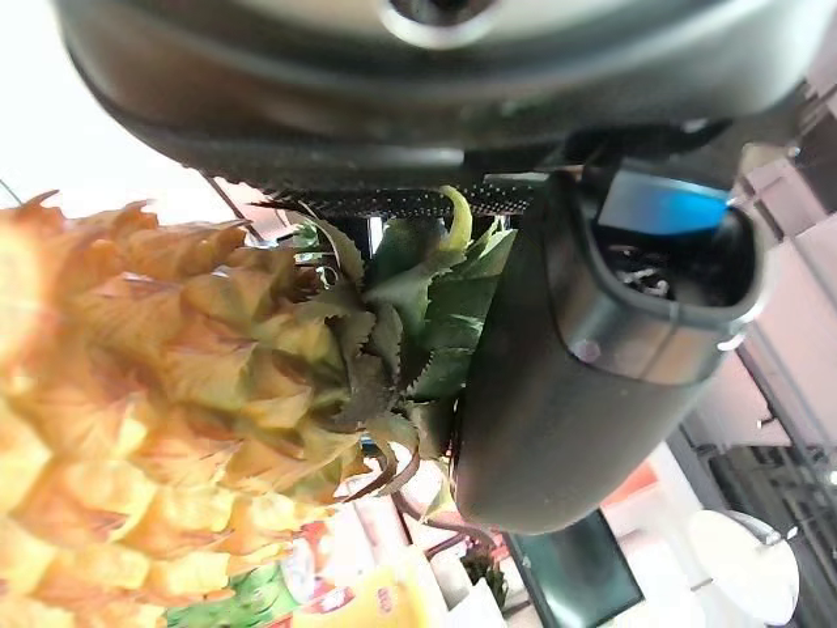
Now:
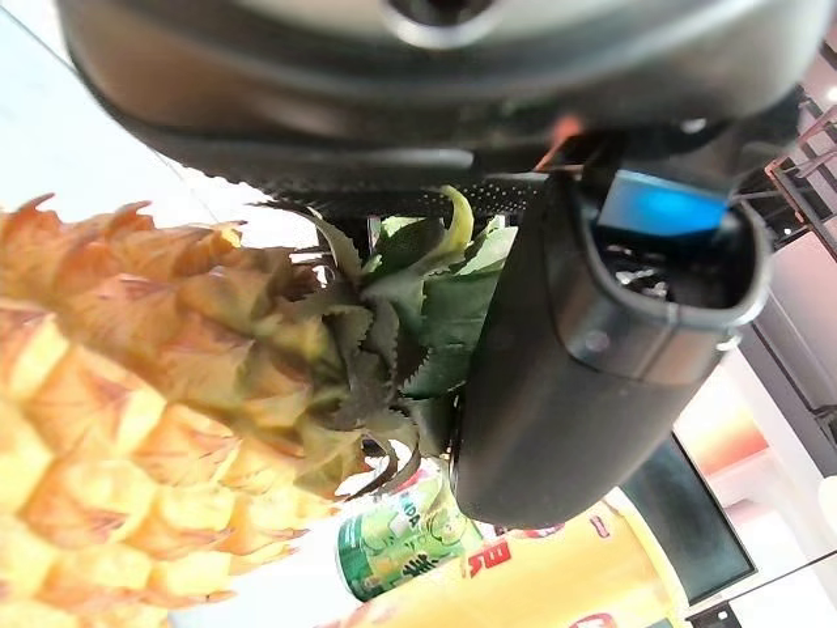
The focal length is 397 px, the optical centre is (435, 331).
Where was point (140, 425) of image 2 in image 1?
moved
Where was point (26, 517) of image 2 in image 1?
moved
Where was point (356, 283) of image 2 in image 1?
moved
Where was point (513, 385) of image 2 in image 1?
on the gripper
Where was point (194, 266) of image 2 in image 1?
moved
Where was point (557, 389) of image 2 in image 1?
on the gripper
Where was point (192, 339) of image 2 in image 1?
moved
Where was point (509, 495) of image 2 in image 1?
on the gripper
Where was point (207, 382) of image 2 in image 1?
moved
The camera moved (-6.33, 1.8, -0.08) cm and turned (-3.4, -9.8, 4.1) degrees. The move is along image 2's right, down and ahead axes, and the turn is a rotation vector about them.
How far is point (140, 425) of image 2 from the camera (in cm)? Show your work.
Same point in image 1: it moved, so can't triangulate
Depth ≈ 7.5 cm
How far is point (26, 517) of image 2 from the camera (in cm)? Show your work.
Same point in image 1: it moved, so can't triangulate
Depth ≈ 6.9 cm
